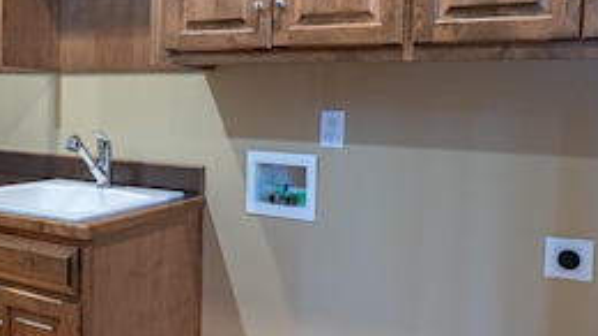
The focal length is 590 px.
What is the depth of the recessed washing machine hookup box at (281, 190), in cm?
200.6
